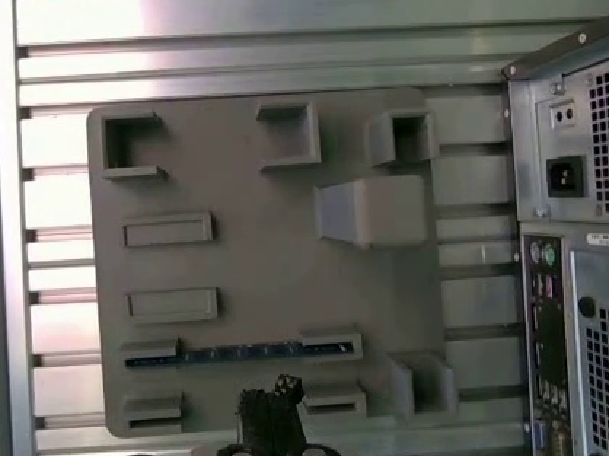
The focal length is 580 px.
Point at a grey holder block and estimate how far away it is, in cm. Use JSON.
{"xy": [369, 211], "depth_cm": 22.9}
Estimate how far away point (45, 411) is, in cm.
36.6
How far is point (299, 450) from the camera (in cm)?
11.6
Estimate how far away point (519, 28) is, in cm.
38.1
